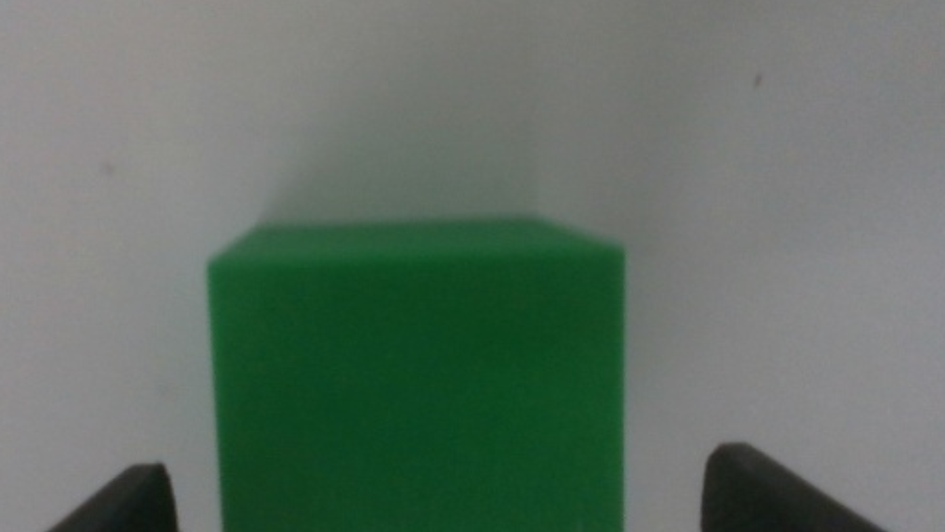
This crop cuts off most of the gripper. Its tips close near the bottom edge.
- how far left-right is the green block relative to the hand
- left by 0.5cm
- In the wrist cam, what up/down offset separates the end effector's pointing axis from the green block?
A: down by 2.8cm
B: up by 2.8cm
- B
